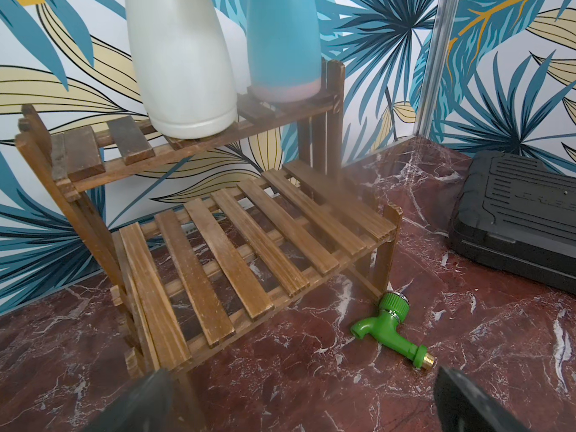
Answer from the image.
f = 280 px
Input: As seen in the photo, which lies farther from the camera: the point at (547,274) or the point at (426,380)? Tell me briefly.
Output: Looks like the point at (547,274).
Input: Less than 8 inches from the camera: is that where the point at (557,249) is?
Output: no
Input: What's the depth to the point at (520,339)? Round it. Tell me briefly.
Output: The depth is 15 inches.
